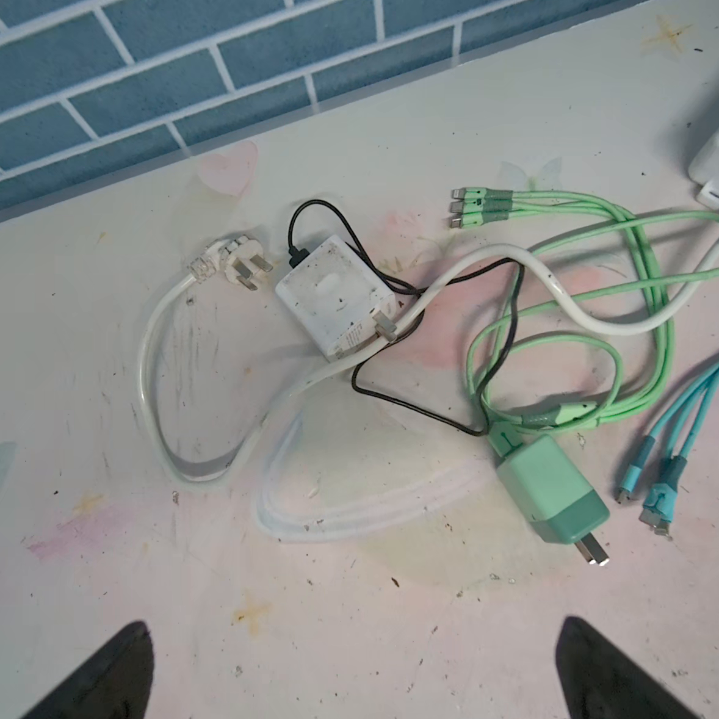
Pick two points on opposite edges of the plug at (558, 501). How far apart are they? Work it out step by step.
Actual size: about 7.6 cm
Edge pixels: (518, 448), (603, 560)
Size in pixels = sqrt((603 - 518)^2 + (560 - 448)^2) = 141 px
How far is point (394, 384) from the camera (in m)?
0.266
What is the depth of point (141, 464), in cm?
28.2
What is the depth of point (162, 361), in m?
0.300
